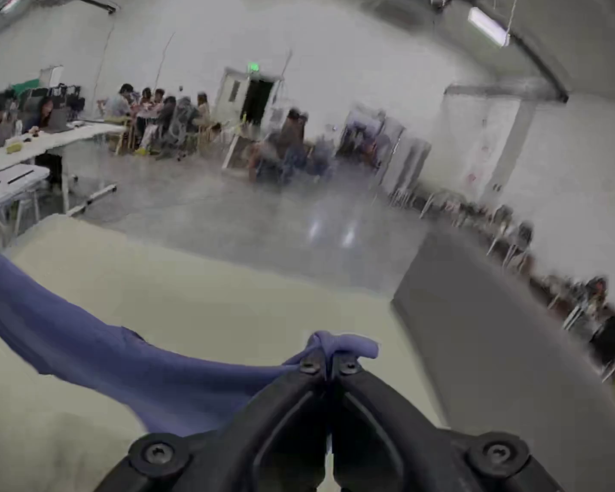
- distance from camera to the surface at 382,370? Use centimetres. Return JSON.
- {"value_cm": 77.4}
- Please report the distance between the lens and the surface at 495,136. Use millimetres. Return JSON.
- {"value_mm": 5202}
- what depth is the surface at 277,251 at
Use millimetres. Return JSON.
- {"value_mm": 2342}
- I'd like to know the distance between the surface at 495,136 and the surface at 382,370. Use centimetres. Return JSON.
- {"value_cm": 771.2}
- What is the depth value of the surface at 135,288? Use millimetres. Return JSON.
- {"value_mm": 775}
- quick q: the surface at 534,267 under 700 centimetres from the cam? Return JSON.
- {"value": true}
